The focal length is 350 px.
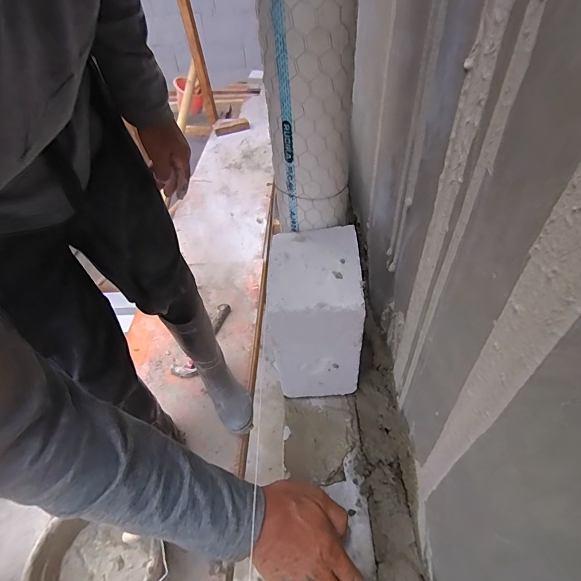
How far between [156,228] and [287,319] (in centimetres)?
37.6

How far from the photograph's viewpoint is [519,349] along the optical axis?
0.168 meters

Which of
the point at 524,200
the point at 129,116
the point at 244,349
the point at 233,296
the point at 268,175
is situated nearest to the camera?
the point at 524,200

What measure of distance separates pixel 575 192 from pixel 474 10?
0.144 meters

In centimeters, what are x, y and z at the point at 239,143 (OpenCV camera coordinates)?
(-31.9, -91.4, 221.0)

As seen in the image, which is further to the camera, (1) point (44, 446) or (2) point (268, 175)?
(2) point (268, 175)

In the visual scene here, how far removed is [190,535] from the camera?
30.5 cm

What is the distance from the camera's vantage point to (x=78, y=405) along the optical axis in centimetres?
27.9

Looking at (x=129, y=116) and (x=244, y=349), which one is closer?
(x=129, y=116)

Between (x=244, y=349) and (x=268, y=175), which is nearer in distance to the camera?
(x=244, y=349)

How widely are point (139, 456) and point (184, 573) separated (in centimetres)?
66.8

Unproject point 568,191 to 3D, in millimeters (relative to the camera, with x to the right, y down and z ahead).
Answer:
(104, -37, 132)

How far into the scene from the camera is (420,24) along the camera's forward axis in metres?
0.294

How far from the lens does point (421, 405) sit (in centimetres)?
33.0

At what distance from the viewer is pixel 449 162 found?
24.3 cm

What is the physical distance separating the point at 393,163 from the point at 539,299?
0.290m

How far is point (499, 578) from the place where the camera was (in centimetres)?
20.0

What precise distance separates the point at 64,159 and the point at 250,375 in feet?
2.657

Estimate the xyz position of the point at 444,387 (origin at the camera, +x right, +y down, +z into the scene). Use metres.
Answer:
(0.118, 0.074, 0.273)

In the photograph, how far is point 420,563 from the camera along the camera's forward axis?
35.4 centimetres

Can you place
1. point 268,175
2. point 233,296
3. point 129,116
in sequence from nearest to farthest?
point 129,116 → point 233,296 → point 268,175

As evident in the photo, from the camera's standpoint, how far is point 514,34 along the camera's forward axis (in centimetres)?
16.5

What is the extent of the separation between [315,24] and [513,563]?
1.258 ft
